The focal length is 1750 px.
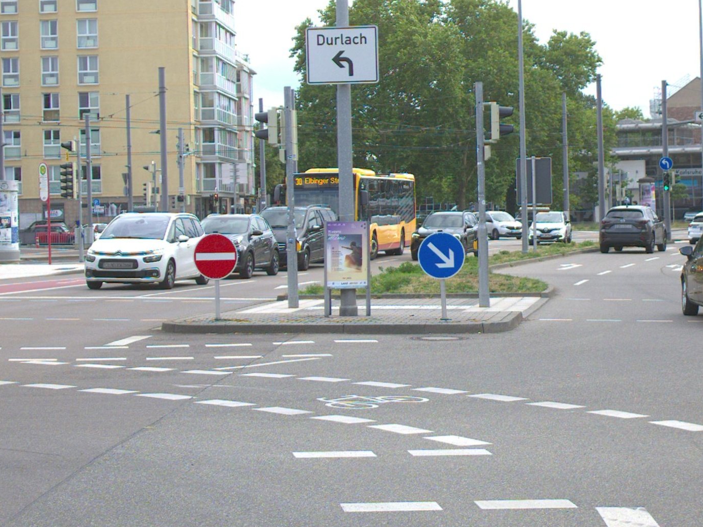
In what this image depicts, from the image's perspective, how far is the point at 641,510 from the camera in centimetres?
890

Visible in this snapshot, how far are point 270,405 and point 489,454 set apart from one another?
3266mm

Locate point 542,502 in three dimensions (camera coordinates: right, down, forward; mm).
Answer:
(998, 1246, 9131)

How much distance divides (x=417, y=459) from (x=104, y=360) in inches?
308

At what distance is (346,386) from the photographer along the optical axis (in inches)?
592

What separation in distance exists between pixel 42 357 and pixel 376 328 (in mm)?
4742

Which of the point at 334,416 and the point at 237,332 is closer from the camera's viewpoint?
the point at 334,416

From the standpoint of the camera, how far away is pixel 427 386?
15.1 meters

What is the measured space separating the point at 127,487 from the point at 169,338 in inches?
458

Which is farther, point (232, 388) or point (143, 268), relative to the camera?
point (143, 268)

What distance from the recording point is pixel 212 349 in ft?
64.3

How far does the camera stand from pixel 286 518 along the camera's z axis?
870 cm

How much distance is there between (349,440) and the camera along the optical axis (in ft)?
38.0

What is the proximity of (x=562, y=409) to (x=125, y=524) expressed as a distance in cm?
563

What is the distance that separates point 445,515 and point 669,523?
3.66 feet

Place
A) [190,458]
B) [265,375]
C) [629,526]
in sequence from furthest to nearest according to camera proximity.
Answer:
[265,375] → [190,458] → [629,526]

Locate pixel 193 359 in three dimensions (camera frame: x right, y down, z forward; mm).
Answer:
(-1624, 984, 18037)

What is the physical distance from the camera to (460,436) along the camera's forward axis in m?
11.8

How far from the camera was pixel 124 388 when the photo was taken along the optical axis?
49.3 feet

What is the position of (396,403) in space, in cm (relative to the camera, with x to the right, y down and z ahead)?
(35, 110, 1385)

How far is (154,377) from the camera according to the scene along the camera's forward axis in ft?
53.4

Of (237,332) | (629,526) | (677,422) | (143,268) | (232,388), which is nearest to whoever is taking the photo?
(629,526)

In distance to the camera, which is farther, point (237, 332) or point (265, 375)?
point (237, 332)
